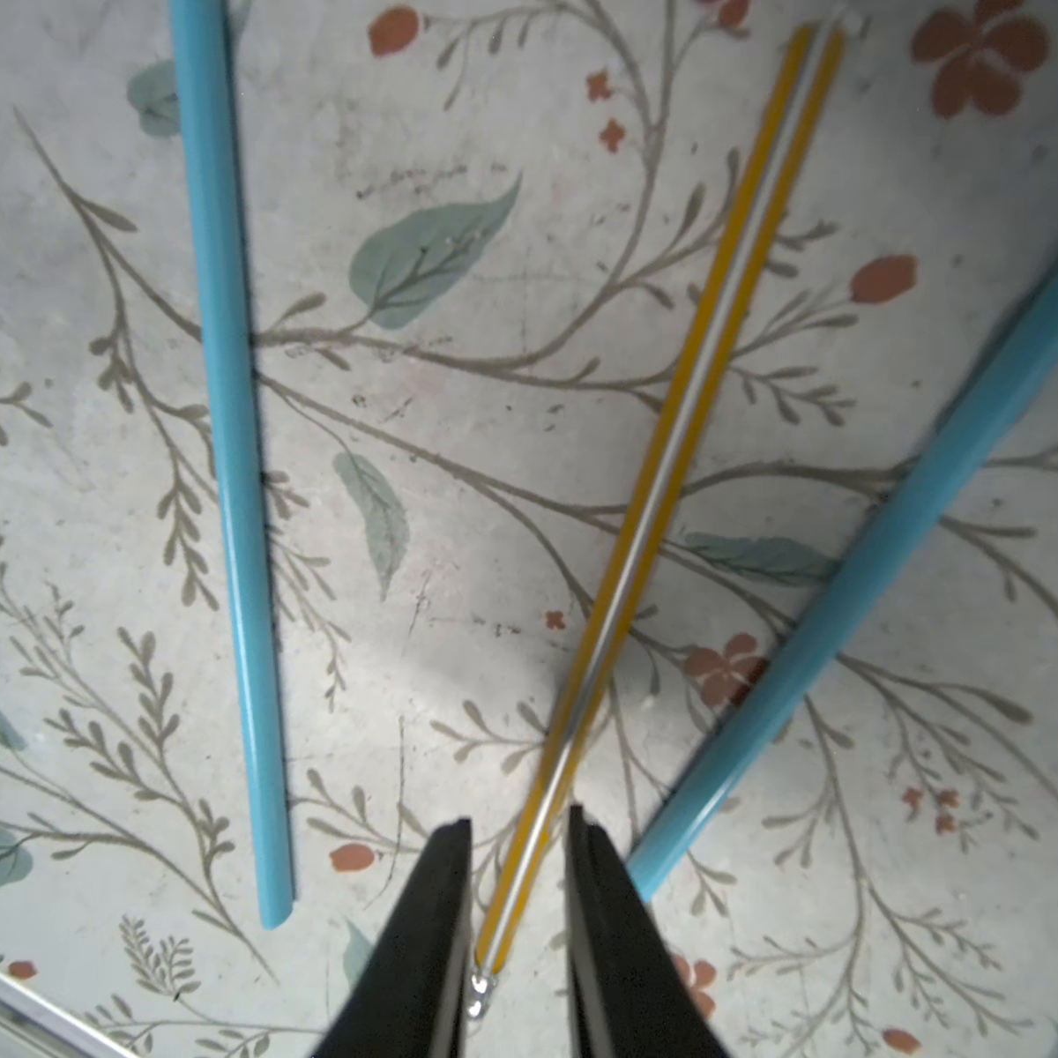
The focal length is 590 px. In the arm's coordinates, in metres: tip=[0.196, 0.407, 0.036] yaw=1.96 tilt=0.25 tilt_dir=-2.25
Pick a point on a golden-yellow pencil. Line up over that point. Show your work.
Golden-yellow pencil: at (674, 477)
Where the gripper would land: (543, 751)
Offset right in the picture: about 0.022 m
Offset up in the picture: about 0.054 m
Picture right, in the arm's axes = (cos(yaw), sin(yaw)) = (cos(1.96), sin(1.96)) = (-0.379, 0.925)
Picture up, in the arm's axes = (-sin(yaw), cos(yaw)) = (-0.925, -0.379)
Move = offset right * picture right + offset up * picture up = 0.022 * (-0.379, 0.925) + 0.054 * (-0.925, -0.379) = (-0.058, 0.000) m
New position = tip + move = (0.196, 0.407) + (-0.058, 0.000) = (0.138, 0.407) m
Length of the move = sqrt((-0.058)^2 + 0.000^2) = 0.058 m
Lined up already (within 0.02 m)? 0.058 >= 0.02, so no
